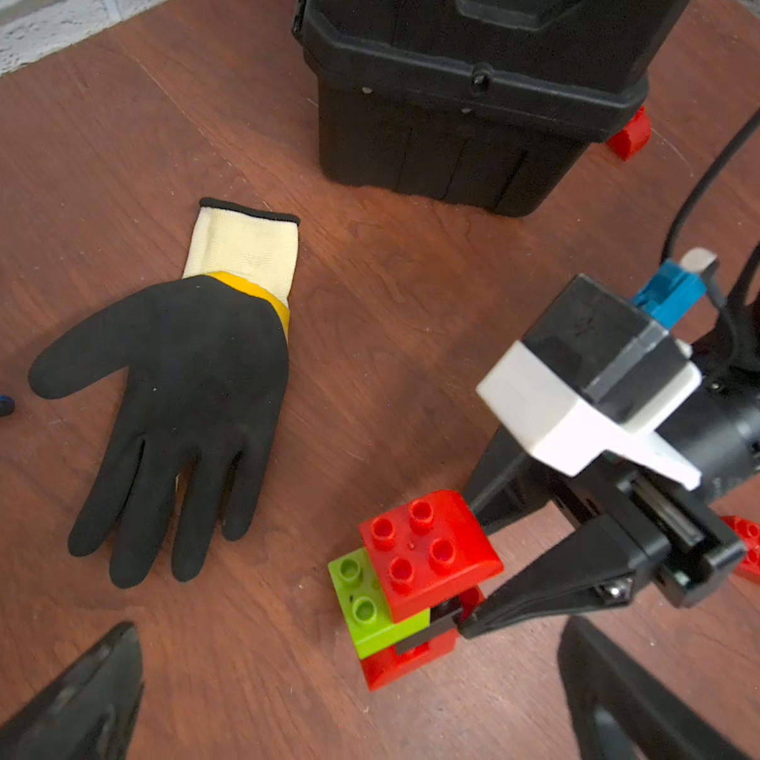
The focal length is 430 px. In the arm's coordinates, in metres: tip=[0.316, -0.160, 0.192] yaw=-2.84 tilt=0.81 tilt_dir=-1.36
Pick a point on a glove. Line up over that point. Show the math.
Glove: pixel (190, 408)
Spot straight below the gripper: (332, 593)
Error right in the picture ≈ -0.088 m
Error up in the picture ≈ 0.095 m
Picture right, in the arm's axes = (cos(yaw), sin(yaw)) = (cos(-2.84), sin(-2.84)) = (-0.955, -0.297)
Picture up, in the arm's axes = (-sin(yaw), cos(yaw)) = (0.297, -0.955)
Move = error right * picture right + error up * picture up = -0.088 * (-0.955, -0.297) + 0.095 * (0.297, -0.955) = (0.112, -0.065) m
Target = tip + move = (0.316, -0.160) + (0.112, -0.065) = (0.428, -0.225) m
Distance to move = sqrt(0.112^2 + (-0.065)^2) = 0.129 m
Lined up to begin with (within 0.02 m)? 0.129 >= 0.02, so no
